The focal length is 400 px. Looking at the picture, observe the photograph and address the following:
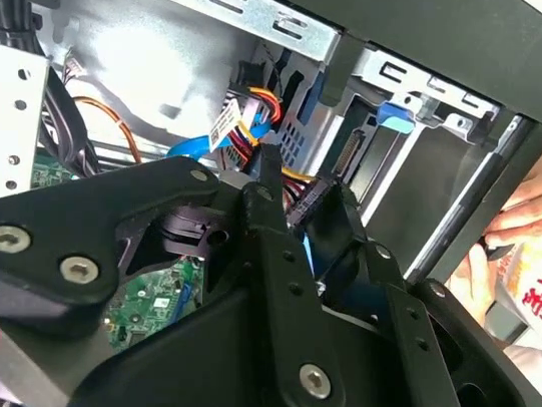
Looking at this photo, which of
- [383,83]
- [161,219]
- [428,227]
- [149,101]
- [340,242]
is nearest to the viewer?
[161,219]

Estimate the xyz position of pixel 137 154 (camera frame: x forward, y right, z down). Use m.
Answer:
(0.277, -0.093, -0.034)

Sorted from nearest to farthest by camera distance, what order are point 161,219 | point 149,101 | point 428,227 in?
point 161,219
point 428,227
point 149,101

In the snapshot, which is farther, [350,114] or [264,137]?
[264,137]

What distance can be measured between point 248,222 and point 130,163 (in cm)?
23.7

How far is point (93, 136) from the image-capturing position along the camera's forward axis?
289mm

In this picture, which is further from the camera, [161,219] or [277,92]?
[277,92]

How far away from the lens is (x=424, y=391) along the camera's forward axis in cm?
7.0

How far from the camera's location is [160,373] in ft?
0.198

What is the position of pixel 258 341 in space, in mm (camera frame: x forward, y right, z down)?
(71, -2, 25)

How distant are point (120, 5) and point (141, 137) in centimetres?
9.3

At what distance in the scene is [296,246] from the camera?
0.096 m

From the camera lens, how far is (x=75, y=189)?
82 mm

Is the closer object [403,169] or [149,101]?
[403,169]

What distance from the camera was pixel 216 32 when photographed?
284mm

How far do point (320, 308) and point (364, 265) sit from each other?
39mm

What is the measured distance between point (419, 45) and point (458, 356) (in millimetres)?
107

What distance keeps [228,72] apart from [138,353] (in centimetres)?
26.9

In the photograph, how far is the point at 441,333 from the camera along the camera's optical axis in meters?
0.107

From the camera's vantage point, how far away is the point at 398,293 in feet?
0.325

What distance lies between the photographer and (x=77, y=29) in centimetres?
25.7

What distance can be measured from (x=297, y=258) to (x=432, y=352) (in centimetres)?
3.5

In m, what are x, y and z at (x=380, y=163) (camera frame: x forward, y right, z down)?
(0.196, 0.054, -0.019)
